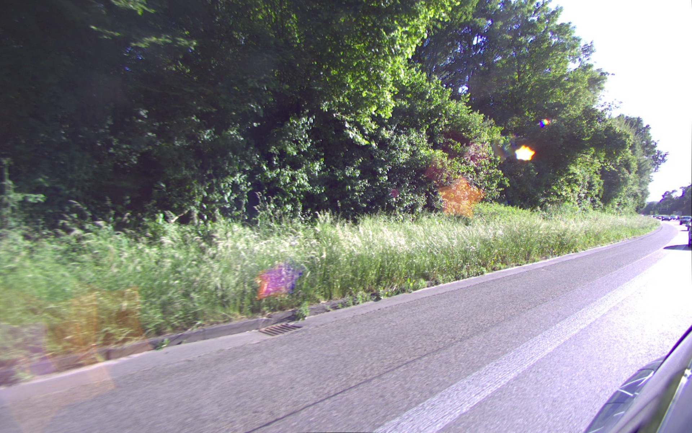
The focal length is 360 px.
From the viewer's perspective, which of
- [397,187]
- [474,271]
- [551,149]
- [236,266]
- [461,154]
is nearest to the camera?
[236,266]

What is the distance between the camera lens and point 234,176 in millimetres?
8848

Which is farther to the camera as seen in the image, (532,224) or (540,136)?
(540,136)

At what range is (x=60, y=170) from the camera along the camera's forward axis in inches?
284

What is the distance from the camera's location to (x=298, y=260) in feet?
20.4

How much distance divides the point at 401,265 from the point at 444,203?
8047 millimetres

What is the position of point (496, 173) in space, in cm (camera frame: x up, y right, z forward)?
(192, 792, 1827)

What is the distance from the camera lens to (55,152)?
6.78m

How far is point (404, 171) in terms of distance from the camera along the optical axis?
13085 mm

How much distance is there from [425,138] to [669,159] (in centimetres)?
8905

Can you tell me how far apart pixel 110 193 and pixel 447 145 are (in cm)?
1323

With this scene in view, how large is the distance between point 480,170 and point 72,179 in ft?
51.4

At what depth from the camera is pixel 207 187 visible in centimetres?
924

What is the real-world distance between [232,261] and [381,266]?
289 cm

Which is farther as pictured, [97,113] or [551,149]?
[551,149]

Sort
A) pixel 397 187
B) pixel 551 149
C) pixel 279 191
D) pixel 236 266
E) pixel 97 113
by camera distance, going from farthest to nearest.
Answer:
pixel 551 149, pixel 397 187, pixel 279 191, pixel 97 113, pixel 236 266

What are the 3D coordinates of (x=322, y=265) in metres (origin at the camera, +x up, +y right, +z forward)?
(-0.97, -0.36, 6.82)

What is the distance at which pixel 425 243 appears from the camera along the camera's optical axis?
30.9 feet

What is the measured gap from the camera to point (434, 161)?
13.2 metres

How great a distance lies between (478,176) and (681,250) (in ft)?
29.4

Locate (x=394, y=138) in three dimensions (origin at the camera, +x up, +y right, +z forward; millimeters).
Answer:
(2593, 1942, 12981)

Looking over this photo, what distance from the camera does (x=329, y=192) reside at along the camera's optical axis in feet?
36.1

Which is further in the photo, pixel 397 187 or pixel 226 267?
pixel 397 187
